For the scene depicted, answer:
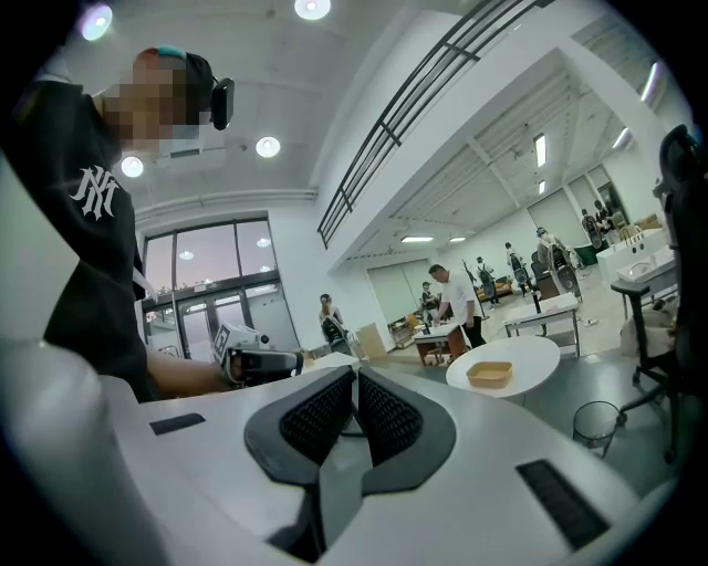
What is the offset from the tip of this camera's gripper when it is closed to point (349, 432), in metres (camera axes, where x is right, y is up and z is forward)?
(-0.045, -1.382, 1.230)

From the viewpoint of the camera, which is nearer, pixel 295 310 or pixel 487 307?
pixel 295 310

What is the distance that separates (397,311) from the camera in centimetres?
511.6

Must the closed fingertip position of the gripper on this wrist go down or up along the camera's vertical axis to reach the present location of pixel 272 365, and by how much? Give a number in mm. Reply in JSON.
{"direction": "down", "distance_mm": 59}

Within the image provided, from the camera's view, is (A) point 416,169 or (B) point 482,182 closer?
(A) point 416,169

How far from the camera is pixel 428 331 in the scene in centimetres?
211.7

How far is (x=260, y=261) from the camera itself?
12.479ft

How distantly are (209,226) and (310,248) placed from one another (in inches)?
109.40

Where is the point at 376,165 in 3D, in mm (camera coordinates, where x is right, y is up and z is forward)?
(356, 1943, 2306)

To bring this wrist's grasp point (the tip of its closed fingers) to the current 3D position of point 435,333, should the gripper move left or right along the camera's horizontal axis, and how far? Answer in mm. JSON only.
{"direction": "right", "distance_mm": 1068}

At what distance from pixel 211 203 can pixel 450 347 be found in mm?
5636

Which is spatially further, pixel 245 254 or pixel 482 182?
pixel 245 254

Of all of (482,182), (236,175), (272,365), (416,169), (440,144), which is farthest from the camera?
(236,175)

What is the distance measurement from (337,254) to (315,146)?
2876 millimetres

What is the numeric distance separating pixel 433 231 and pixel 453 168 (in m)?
2.599

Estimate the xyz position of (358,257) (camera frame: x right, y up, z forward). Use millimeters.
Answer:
(136, 878, 4824)

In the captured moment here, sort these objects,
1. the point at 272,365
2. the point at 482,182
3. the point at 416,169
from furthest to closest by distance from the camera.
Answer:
the point at 482,182 > the point at 416,169 > the point at 272,365

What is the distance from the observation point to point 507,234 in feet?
14.480

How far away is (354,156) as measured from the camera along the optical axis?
2.813 metres

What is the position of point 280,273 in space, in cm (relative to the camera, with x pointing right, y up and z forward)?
(-175.5, 32.0, 377.5)

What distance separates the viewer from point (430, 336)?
2.052 m

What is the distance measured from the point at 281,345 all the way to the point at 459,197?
197.88 inches

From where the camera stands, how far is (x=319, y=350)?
316.5 cm

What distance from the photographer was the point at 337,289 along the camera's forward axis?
14.167ft

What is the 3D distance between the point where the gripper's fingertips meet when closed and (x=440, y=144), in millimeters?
2133

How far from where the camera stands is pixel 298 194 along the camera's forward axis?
4.119 metres

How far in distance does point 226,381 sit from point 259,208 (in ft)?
15.670
